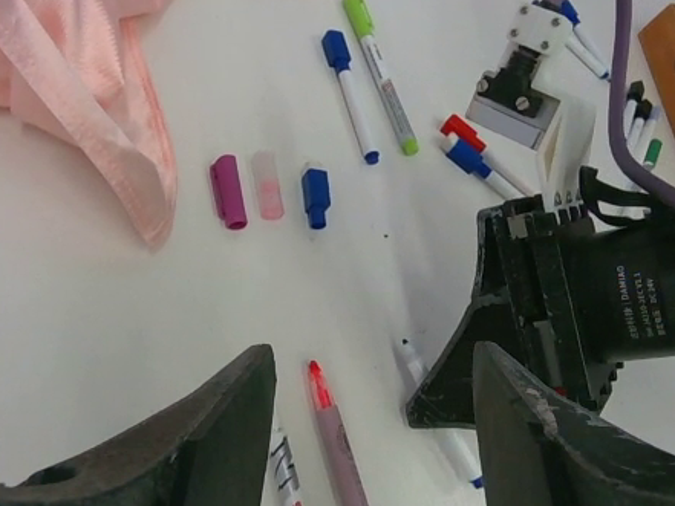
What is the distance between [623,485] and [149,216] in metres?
0.253

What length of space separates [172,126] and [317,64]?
0.122m

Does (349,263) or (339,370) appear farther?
(349,263)

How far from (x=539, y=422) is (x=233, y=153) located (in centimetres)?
28.5

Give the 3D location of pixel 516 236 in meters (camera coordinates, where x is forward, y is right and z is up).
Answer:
(0.234, 0.071, 0.007)

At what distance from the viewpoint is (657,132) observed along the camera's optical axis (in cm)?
58.1

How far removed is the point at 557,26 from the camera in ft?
0.752

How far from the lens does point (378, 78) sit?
0.425m

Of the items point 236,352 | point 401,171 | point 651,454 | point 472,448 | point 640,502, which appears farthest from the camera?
point 401,171

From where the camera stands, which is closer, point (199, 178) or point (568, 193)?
point (568, 193)

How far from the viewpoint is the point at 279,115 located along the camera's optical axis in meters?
0.376

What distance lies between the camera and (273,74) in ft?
1.281

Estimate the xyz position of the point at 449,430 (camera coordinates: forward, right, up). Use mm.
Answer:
(317, 61, -96)

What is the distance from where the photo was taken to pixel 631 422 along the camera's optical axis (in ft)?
1.244

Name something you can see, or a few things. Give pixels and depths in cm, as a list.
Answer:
- red-tipped pen (343, 471): 27.6 cm
- blue cap (314, 197): 34.3 cm
- green-capped pen (381, 77): 42.3 cm
- blue-capped pen (349, 97): 40.2 cm
- pink cap (268, 187): 33.6 cm
- purple cap (230, 191): 32.4 cm

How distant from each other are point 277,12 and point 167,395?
0.909ft

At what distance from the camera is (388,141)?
407 millimetres

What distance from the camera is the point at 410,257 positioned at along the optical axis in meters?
0.366
